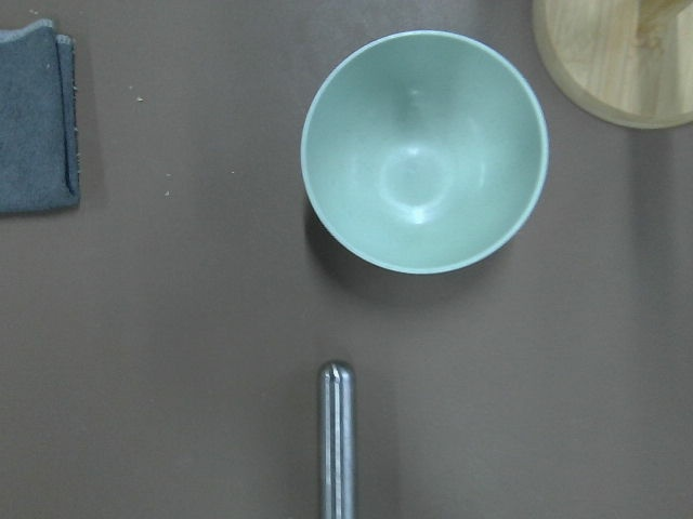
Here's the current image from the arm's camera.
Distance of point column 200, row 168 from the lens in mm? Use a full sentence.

Relative to the camera, point column 200, row 168 sits at a depth of 333 millimeters.

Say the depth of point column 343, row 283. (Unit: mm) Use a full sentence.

Seen from the camera, point column 343, row 283 lies at a depth of 327 millimeters.

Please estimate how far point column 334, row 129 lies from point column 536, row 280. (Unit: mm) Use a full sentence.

The distance separating point column 334, row 129 and point column 536, row 280 is roughly 160 millimeters.

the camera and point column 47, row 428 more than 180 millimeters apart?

yes

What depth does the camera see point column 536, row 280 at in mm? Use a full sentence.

From the lens, point column 536, row 280 is about 321 millimeters away.

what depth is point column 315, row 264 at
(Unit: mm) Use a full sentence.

In this image, the depth of point column 315, row 264 is roughly 328 millimeters.

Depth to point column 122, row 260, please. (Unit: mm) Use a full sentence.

From the lens, point column 122, row 260 is about 335 millimeters away.

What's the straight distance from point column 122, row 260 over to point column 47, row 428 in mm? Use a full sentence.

The distance from point column 122, row 260 to point column 47, row 428 is 125 millimeters.

